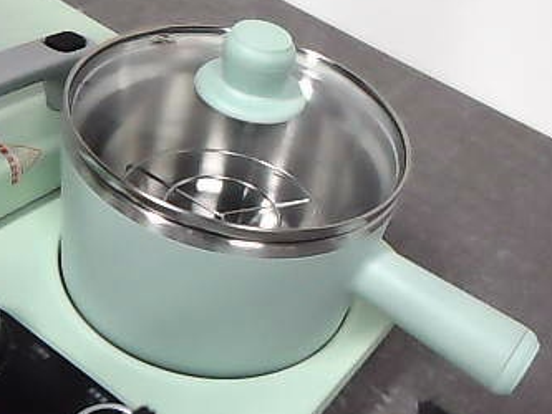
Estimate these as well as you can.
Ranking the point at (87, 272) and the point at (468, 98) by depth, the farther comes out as the point at (468, 98).
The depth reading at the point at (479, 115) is 698 mm.
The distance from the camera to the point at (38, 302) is 351 mm.
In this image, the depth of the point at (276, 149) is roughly 347 mm.
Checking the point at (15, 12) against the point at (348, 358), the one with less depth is the point at (348, 358).
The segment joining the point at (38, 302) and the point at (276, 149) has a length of 132 mm.
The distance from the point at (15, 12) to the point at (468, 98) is 419 mm.
